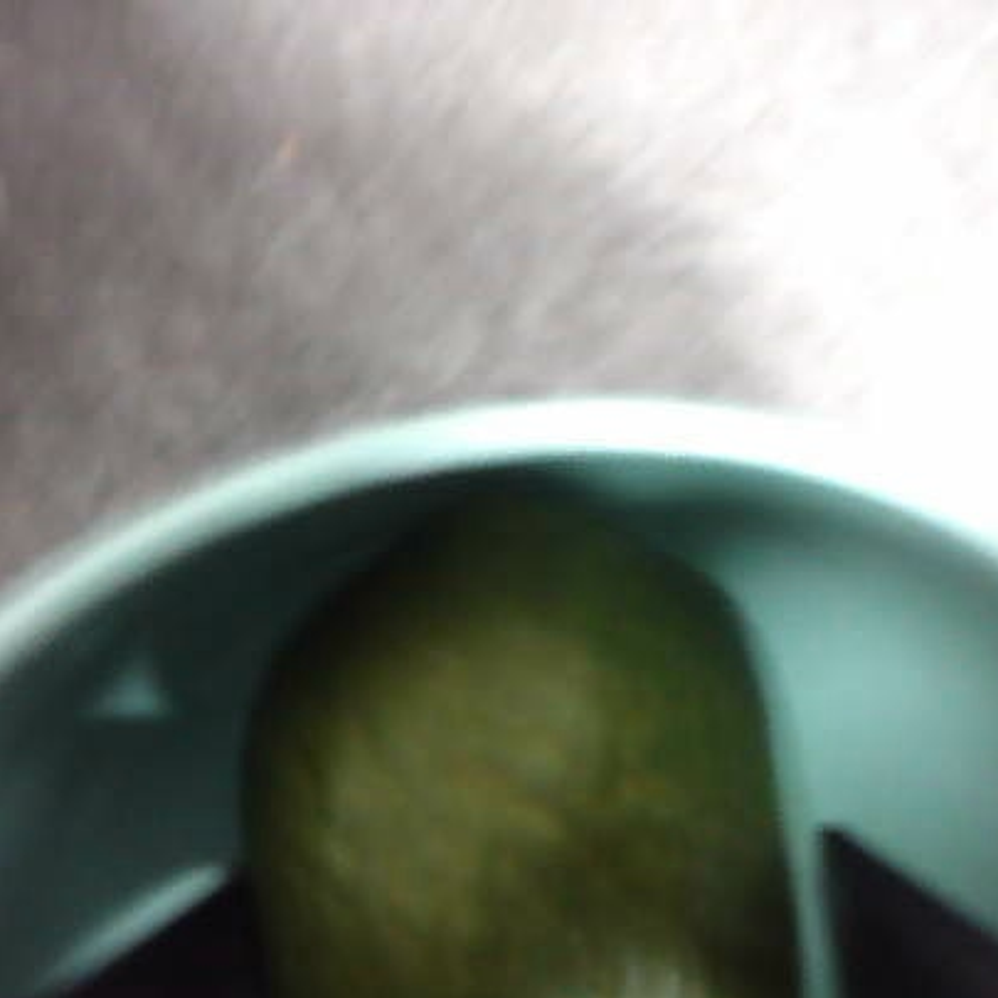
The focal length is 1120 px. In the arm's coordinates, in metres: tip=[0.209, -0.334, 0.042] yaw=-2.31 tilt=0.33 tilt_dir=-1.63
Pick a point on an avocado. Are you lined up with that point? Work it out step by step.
Avocado: at (521, 839)
Where the gripper would land: (574, 861)
Error right in the picture ≈ -0.013 m
Error up in the picture ≈ 0.015 m
Picture right, in the arm's axes = (cos(yaw), sin(yaw)) = (cos(-2.31), sin(-2.31)) = (-0.674, -0.739)
Picture up, in the arm's axes = (-sin(yaw), cos(yaw)) = (0.739, -0.674)
Move = error right * picture right + error up * picture up = -0.013 * (-0.674, -0.739) + 0.015 * (0.739, -0.674) = (0.020, -0.001) m
Target = tip + move = (0.209, -0.334) + (0.020, -0.001) = (0.229, -0.335) m
Length of the move = sqrt(0.020^2 + (-0.001)^2) = 0.02002 m
Lined up (within 0.02 m)? 0.02002 >= 0.02, so no
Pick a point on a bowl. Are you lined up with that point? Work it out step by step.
Bowl: at (991, 666)
Where the gripper would land: (574, 861)
Error right in the picture ≈ 0.066 m
Error up in the picture ≈ 0.013 m
Picture right, in the arm's axes = (cos(yaw), sin(yaw)) = (cos(-2.31), sin(-2.31)) = (-0.674, -0.739)
Picture up, in the arm's axes = (-sin(yaw), cos(yaw)) = (0.739, -0.674)
Move = error right * picture right + error up * picture up = 0.066 * (-0.674, -0.739) + 0.013 * (0.739, -0.674) = (-0.035, -0.058) m
Target = tip + move = (0.209, -0.334) + (-0.035, -0.058) = (0.174, -0.392) m
Length of the move = sqrt((-0.035)^2 + (-0.058)^2) = 0.068 m
Lined up (within 0.02 m)? 0.068 >= 0.02, so no
